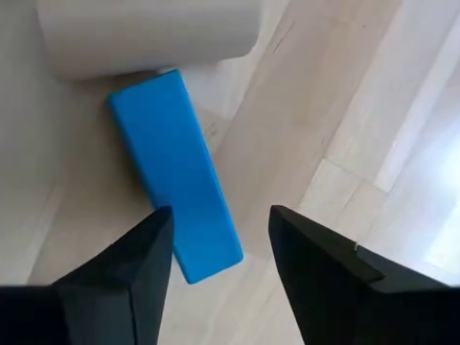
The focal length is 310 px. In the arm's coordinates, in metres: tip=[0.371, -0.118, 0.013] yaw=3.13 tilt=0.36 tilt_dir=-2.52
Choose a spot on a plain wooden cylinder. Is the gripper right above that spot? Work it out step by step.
Plain wooden cylinder: at (149, 34)
Where the gripper would land: (216, 225)
Offset right in the image: about -0.025 m
Offset up in the image: about 0.059 m
Image right, in the arm's axes = (cos(yaw), sin(yaw)) = (cos(3.13), sin(3.13)) = (-1.000, 0.012)
Image up, in the arm's axes = (-sin(yaw), cos(yaw)) = (-0.012, -1.000)
Move = offset right * image right + offset up * image up = -0.025 * (-1.000, 0.012) + 0.059 * (-0.012, -1.000) = (0.024, -0.059) m
New position = tip + move = (0.371, -0.118) + (0.024, -0.059) = (0.395, -0.177) m
Distance to move = sqrt(0.024^2 + (-0.059)^2) = 0.064 m
Lined up (within 0.02 m)? 0.064 >= 0.02, so no
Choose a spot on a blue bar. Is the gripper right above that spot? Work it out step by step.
Blue bar: at (172, 172)
Where the gripper would land: (216, 225)
Offset right in the image: about -0.015 m
Offset up in the image: about 0.020 m
Image right, in the arm's axes = (cos(yaw), sin(yaw)) = (cos(3.13), sin(3.13)) = (-1.000, 0.012)
Image up, in the arm's axes = (-sin(yaw), cos(yaw)) = (-0.012, -1.000)
Move = offset right * image right + offset up * image up = -0.015 * (-1.000, 0.012) + 0.020 * (-0.012, -1.000) = (0.015, -0.020) m
New position = tip + move = (0.371, -0.118) + (0.015, -0.020) = (0.386, -0.138) m
Distance to move = sqrt(0.015^2 + (-0.020)^2) = 0.025 m
Lined up (within 0.02 m)? 0.025 >= 0.02, so no
